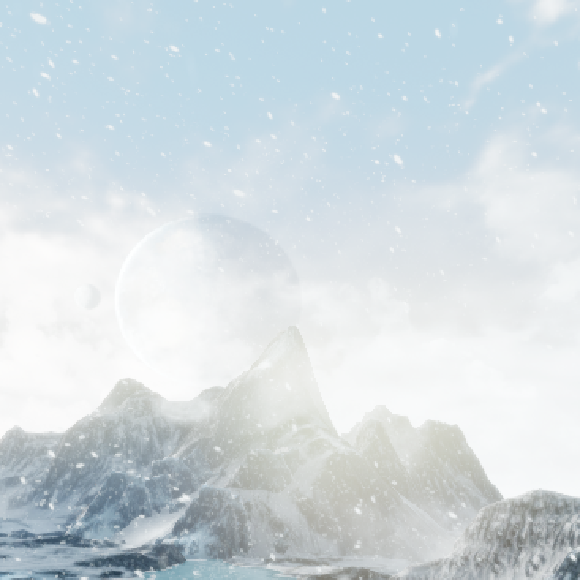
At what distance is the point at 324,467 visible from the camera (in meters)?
51.7

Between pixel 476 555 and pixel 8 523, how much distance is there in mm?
61686

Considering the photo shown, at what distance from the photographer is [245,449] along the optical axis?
63.1 metres

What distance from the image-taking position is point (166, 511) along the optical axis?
166ft

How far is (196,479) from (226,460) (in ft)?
16.5

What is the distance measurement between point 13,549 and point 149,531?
47.8 ft

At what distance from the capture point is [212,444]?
65165 millimetres

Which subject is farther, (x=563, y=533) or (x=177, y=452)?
(x=177, y=452)

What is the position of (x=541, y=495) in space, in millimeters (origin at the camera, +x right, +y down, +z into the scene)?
(12863, 11095, 26731)

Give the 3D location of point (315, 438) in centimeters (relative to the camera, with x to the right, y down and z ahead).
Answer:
(273, 1851, 5902)

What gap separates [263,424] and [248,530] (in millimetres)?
25838

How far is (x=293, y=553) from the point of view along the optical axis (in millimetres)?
39969

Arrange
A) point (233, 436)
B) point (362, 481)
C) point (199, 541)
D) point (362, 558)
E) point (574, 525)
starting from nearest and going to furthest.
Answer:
point (574, 525), point (199, 541), point (362, 558), point (362, 481), point (233, 436)

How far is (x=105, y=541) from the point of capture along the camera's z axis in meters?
39.7

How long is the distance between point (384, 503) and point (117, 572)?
31.9 m

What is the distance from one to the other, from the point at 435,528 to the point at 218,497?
2617 cm

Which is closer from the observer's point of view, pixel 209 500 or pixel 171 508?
pixel 209 500

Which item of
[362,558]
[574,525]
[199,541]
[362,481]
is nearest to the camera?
[574,525]

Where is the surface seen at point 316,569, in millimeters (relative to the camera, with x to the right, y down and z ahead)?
(1599, 17713, 29559)

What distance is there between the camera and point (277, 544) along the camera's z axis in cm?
4083

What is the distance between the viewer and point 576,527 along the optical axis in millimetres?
24074

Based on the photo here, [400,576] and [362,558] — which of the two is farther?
[362,558]

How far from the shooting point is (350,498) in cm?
4741
